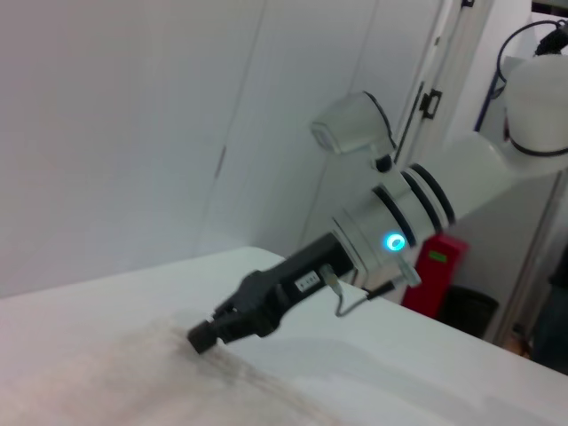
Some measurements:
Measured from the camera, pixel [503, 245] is 309.8 cm away.
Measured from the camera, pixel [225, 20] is 61.3 cm away.
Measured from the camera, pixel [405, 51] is 125.2 cm away.
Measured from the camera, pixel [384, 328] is 68.5 cm away.
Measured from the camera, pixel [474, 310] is 304.5 cm away.
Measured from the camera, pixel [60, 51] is 43.8 cm away.
